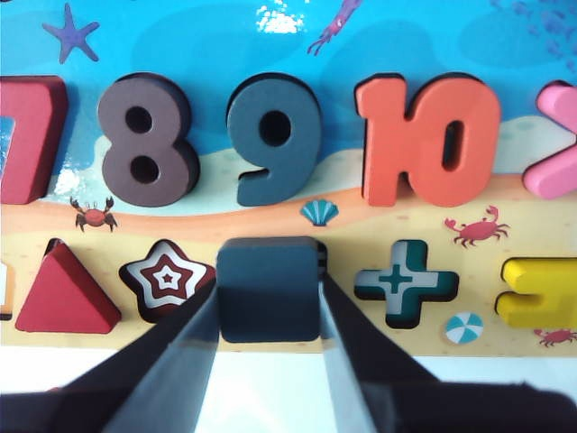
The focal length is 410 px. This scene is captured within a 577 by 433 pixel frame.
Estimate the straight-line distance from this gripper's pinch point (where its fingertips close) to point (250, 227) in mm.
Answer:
21

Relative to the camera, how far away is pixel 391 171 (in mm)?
121

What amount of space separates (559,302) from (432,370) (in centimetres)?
5.0

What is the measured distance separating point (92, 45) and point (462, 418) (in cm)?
13.0

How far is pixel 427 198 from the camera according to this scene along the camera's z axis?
0.406ft

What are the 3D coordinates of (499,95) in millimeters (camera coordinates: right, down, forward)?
(60, -35, 119)

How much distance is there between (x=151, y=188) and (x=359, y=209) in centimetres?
6.6

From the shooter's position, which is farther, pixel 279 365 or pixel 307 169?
pixel 279 365

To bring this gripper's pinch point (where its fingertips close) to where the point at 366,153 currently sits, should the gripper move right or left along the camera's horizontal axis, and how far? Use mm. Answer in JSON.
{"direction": "right", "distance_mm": 30}

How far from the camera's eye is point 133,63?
0.121 meters

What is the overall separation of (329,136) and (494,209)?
0.190 feet

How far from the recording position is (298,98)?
11.5 centimetres

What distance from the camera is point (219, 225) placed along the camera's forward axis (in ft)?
0.453

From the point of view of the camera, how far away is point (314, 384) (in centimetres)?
16.0

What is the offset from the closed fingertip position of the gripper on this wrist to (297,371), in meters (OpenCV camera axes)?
(0.009, 0.035, 0.021)

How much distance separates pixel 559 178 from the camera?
0.121m

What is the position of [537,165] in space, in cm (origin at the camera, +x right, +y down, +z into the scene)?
(7.4, -1.5, 12.5)

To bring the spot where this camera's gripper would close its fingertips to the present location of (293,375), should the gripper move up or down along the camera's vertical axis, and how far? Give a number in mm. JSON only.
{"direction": "down", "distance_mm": 37}

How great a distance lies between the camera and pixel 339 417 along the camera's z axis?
0.356 feet

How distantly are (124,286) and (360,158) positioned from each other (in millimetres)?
94

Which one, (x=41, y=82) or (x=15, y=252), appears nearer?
(x=41, y=82)

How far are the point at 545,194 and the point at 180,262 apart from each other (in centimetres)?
12.0

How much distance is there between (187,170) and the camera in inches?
4.87

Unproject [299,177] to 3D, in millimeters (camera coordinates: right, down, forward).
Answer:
(2, -12, 123)
